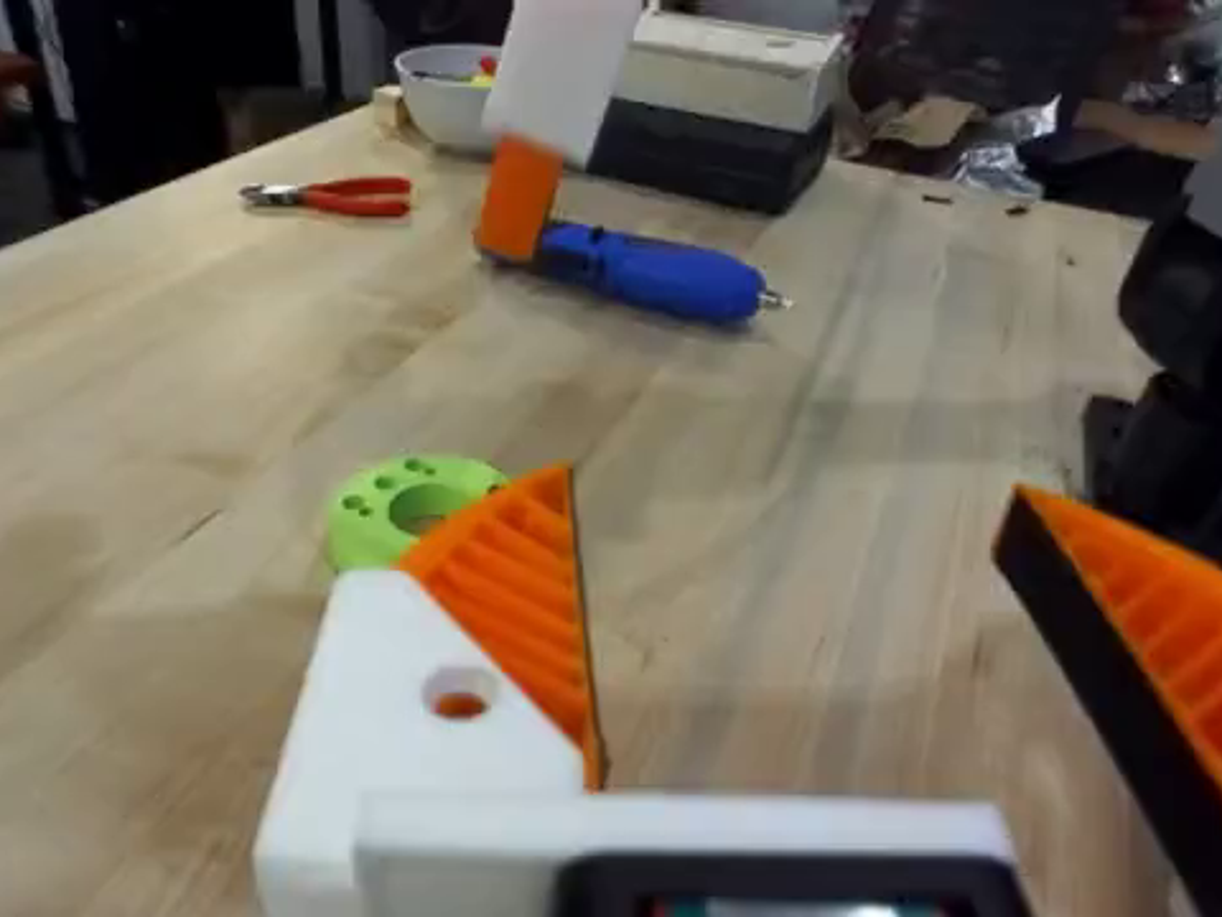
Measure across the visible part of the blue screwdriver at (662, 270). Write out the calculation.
True span: about 4.4 cm
Endpoints: (655, 311), (668, 244)
Apparent span = sqrt((668 - 655)^2 + (311 - 244)^2) = 68 px
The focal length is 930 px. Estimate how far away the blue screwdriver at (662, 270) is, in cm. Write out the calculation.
Depth = focal length * true span / apparent span = 930 * 4.4 / 68 = 60.2 cm
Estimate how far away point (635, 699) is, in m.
0.361
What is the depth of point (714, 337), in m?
0.607
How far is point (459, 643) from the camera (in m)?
0.141
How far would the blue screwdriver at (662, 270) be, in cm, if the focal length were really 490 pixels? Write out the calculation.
Depth = focal length * true span / apparent span = 490 * 4.4 / 68 = 31.7 cm
